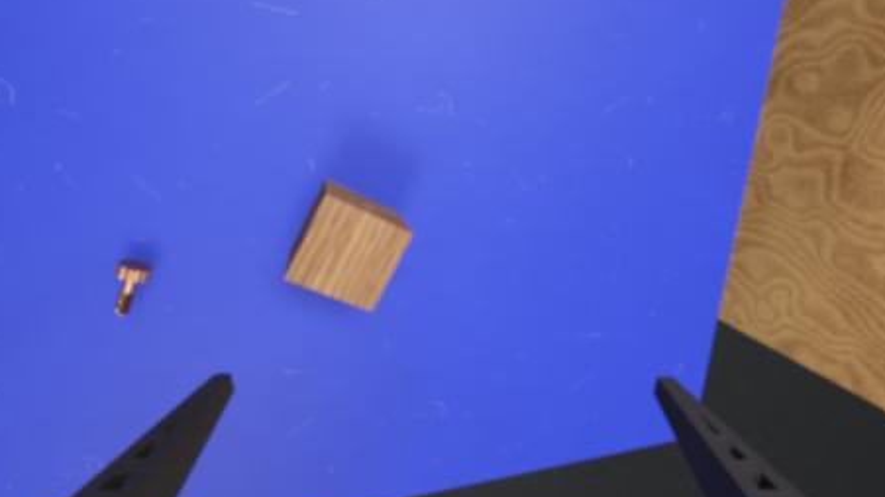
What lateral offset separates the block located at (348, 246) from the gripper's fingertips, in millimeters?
46 left

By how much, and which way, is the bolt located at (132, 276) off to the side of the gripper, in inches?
5.9 left

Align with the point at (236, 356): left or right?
left

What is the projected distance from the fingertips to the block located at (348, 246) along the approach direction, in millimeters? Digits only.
106

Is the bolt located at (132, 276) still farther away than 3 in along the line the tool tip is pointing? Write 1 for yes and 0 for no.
1

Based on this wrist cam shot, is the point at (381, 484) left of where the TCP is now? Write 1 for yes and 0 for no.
1

